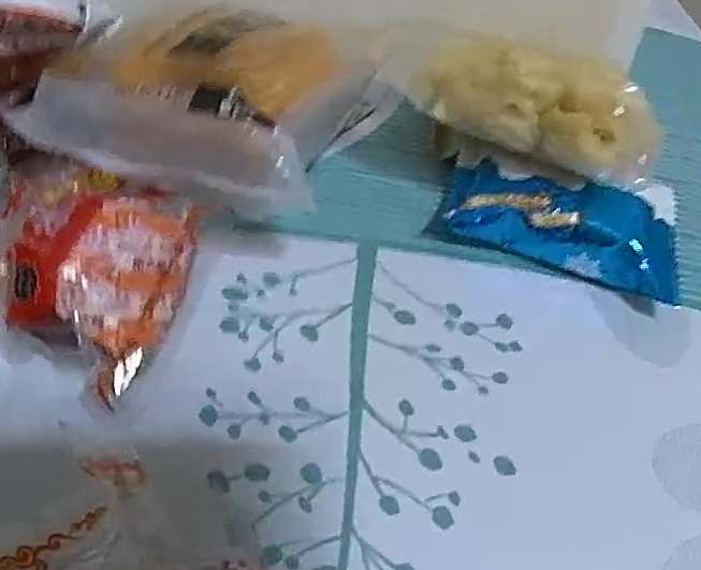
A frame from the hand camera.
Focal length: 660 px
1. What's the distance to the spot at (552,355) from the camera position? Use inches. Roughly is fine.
about 7 in
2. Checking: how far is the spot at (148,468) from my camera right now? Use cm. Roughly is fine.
about 15 cm
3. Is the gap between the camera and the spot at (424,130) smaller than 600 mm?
yes
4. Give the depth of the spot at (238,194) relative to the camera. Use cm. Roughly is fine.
about 17 cm
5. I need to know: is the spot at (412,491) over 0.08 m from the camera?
yes
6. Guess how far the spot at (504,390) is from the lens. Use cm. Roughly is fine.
about 17 cm
